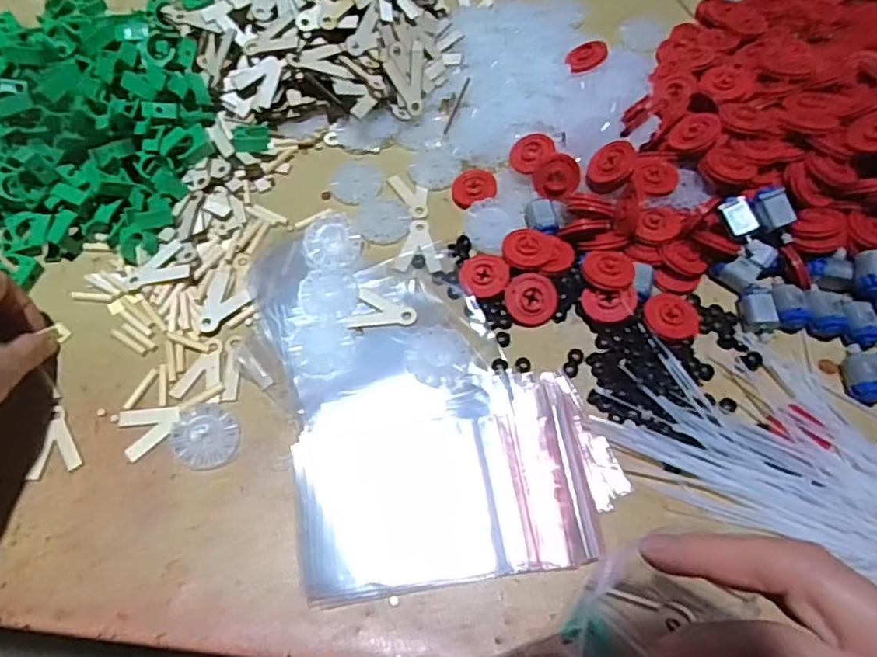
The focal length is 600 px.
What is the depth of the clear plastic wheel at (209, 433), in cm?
35.8
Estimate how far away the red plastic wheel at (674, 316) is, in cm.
37.6
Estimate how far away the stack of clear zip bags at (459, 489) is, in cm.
33.4
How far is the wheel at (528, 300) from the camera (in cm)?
38.5
